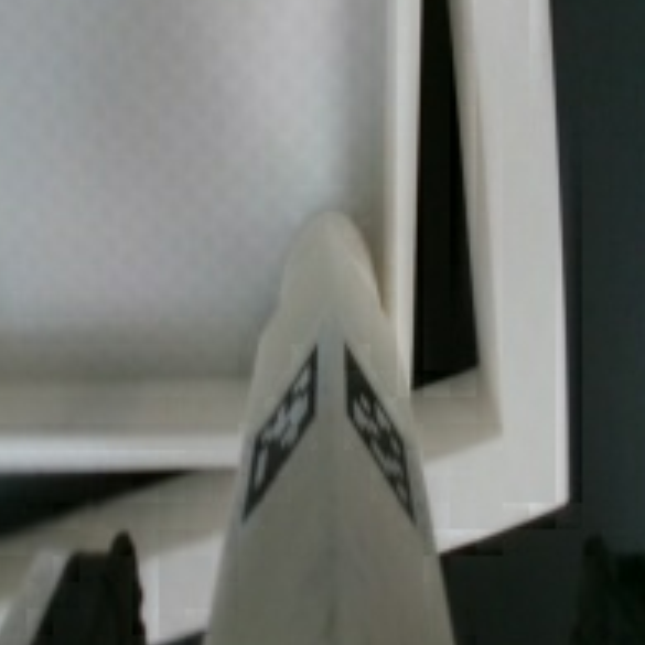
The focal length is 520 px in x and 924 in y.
The depth of the surface at <239, 180> is 0.179 m.
The distance between the camera and the surface at <216, 560> comes out to 0.180 m.
The segment joining the surface at <352, 180> and the surface at <38, 124> has a length of 0.106 m.
Taking depth into account, the surface at <239, 180> and the surface at <239, 527> are 0.103 m apart.
Measured in 3D, the distance from the surface at <289, 481> to the surface at <130, 124> is 0.116 m.
Of the pair the surface at <38, 124> and the surface at <239, 527>, the one farther out is the surface at <38, 124>.
In camera coordinates, the surface at <289, 481> has a depth of 0.089 m.
The camera is separated from the surface at <130, 124> by 0.175 m.
